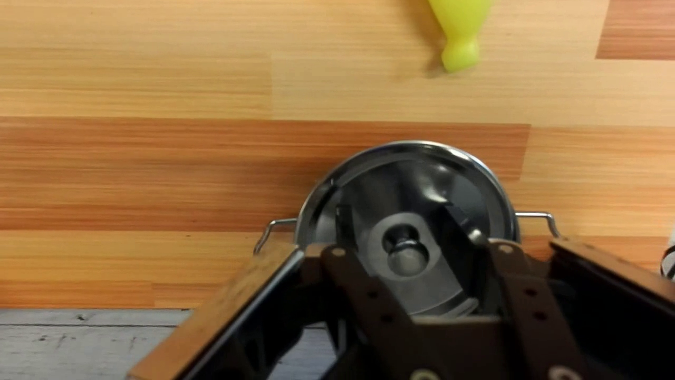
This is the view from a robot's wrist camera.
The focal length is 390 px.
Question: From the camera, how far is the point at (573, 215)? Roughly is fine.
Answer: 21 cm

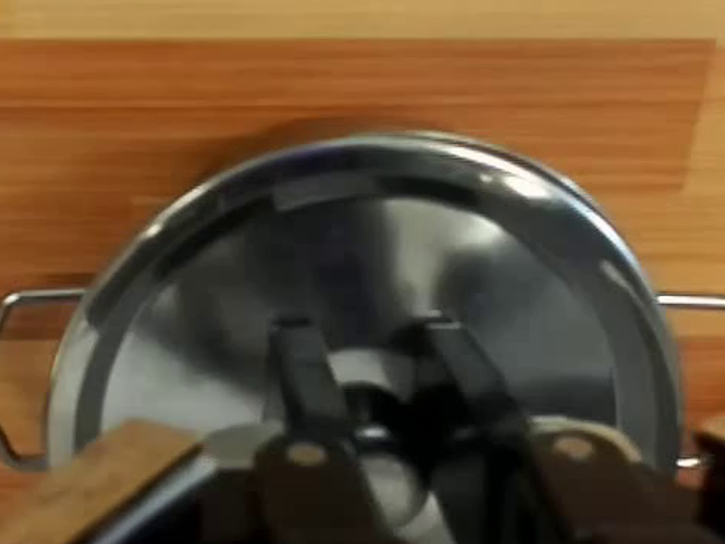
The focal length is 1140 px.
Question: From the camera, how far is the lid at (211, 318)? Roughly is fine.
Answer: 18 cm

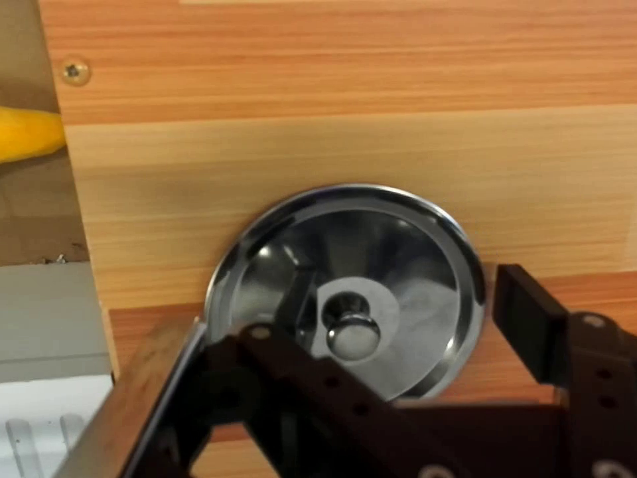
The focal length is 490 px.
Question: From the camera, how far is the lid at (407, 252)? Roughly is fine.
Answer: 17 cm

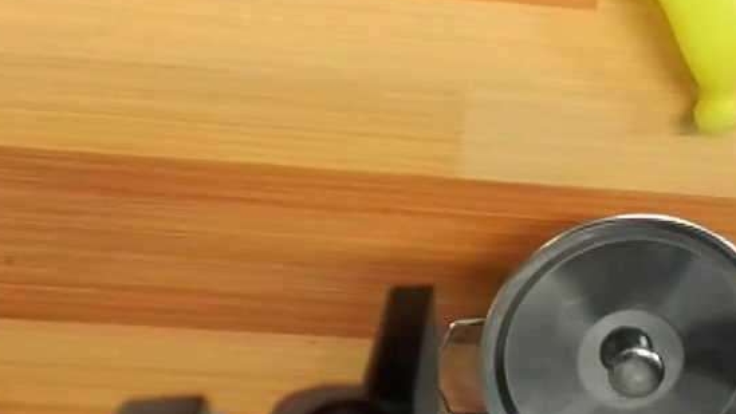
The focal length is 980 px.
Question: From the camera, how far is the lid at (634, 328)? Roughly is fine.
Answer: 33 cm

